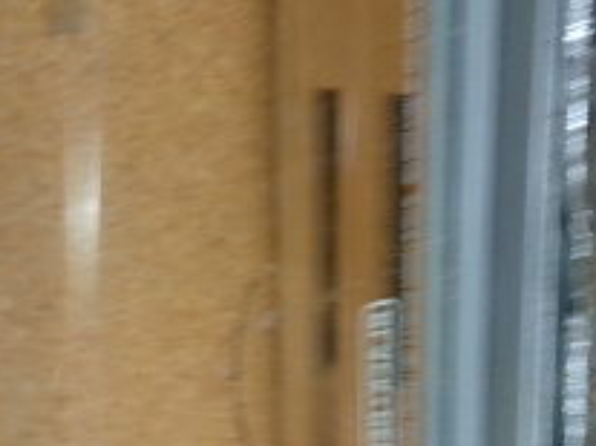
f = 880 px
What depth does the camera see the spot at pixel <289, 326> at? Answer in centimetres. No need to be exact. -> 29 cm
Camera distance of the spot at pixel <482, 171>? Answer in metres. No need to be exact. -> 0.24 m
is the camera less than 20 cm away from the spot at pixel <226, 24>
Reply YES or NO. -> NO
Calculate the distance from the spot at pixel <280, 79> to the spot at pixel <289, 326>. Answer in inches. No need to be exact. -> 3 in
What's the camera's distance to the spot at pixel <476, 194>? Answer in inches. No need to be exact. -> 9 in
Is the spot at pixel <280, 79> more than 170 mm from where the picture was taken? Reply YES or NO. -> YES
